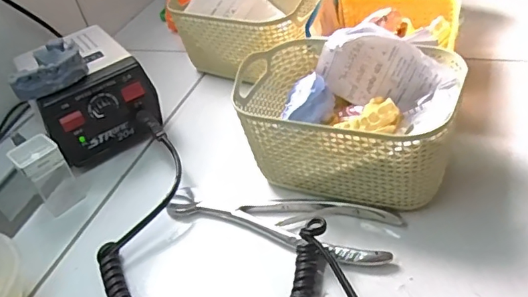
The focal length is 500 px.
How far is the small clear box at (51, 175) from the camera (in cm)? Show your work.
Endpoints: (24, 141), (73, 206)
Actual size ≈ 7.2 cm
Size in pixels = √((73 − 24)² + (206 − 141)²) = 81 px
Depth = focal length × actual size / size in pixels = 500 × 7.2 / 81 = 44.4 cm
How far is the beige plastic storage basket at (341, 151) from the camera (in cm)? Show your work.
Endpoints: (231, 100), (460, 100)
Actual size ≈ 18.3 cm
Size in pixels = 460 − 231 = 229 px
Depth = focal length × actual size / size in pixels = 500 × 18.3 / 229 = 40.0 cm
